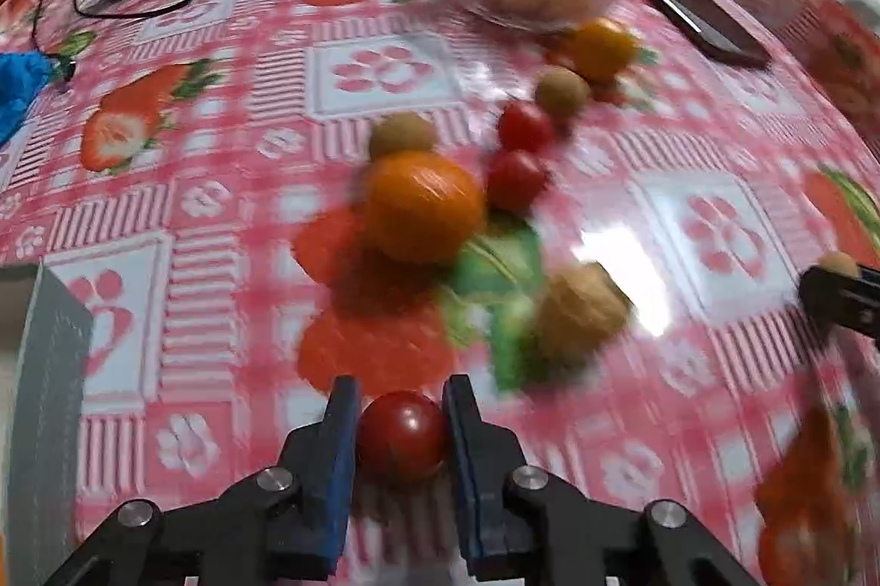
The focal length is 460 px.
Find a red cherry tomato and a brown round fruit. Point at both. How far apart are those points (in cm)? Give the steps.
Red cherry tomato: at (404, 429), depth ≈ 10.5 cm
Brown round fruit: at (404, 131), depth ≈ 15.6 cm
Difference in the image plane ≈ 8.7 cm
Depth difference = 15.6 - 10.5 = 5.1 cm
Straight-line distance = sqrt(difference in the image plane^2 + depth difference^2) = sqrt(8.7^2 + 5.1^2) = 10.1 cm
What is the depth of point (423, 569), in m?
0.103
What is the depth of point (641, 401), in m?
0.124
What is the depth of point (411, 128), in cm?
15.6
